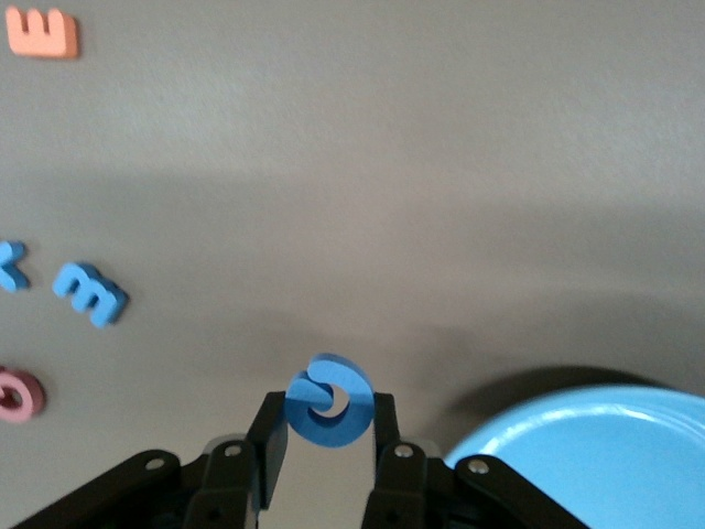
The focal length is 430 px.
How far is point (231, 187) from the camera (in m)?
0.220
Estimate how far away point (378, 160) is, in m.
0.207
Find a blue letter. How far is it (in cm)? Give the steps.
Position in the image: (326, 400)
Opposite edges: (299, 434), (362, 371)
Size in pixels = √((362 - 299)² + (434 - 371)²) = 89 px
Physical size ≈ 3.3 cm
Distance from the camera = focal length × physical size / size in pixels = 430 × 3.3 / 89 = 15.9 cm
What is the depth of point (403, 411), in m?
0.234
